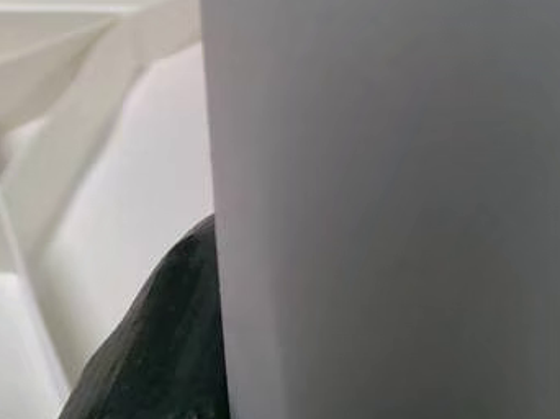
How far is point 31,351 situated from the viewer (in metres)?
0.183

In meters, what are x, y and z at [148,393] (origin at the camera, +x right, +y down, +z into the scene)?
(-0.011, 0.016, 0.059)

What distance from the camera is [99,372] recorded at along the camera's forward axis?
6.3 cm

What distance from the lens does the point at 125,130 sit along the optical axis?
0.308 meters

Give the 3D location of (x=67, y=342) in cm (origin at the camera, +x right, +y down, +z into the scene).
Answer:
(-5.6, 3.5, 18.4)

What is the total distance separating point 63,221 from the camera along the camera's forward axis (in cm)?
24.1

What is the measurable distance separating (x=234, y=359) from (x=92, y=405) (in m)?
0.013

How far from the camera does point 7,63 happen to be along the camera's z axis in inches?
12.84

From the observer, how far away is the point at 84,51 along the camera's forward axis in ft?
1.193

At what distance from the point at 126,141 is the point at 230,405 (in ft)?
0.816

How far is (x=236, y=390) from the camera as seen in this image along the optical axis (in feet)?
0.199

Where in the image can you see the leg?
(464, 99)

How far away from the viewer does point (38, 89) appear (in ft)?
1.090
